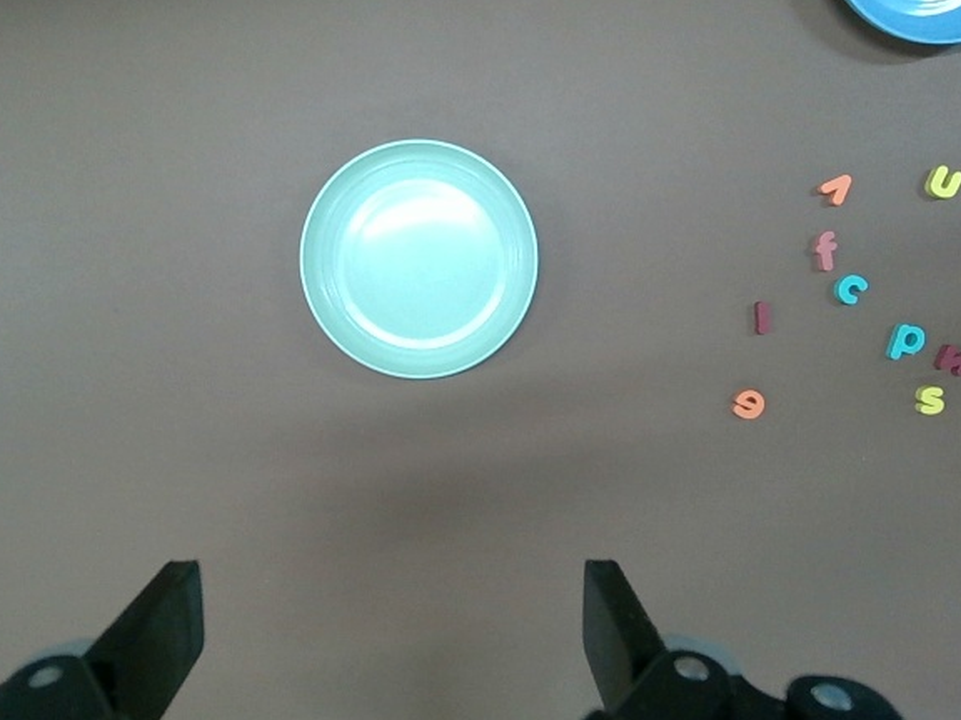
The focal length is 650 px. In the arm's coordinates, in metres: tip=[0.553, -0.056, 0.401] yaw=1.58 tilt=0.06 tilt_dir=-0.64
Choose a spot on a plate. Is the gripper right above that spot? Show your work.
Plate: pixel (417, 240)
Spot straight below the gripper: (440, 340)
Error right in the image ≈ -0.018 m
Error up in the image ≈ 0.086 m
Image right, in the arm's axes = (cos(yaw), sin(yaw)) = (cos(1.58), sin(1.58)) = (-0.009, 1.000)
Image up, in the arm's axes = (-sin(yaw), cos(yaw)) = (-1.000, -0.009)
Move = error right × image right + error up × image up = -0.018 × (-0.009, 1.000) + 0.086 × (-1.000, -0.009) = (-0.086, -0.019) m
Target = tip + move = (0.553, -0.056) + (-0.086, -0.019) = (0.467, -0.075) m
Distance to move = √((-0.086)² + (-0.019)²) = 0.088 m
Lined up (within 0.02 m)? 0.088 ≥ 0.02, so no
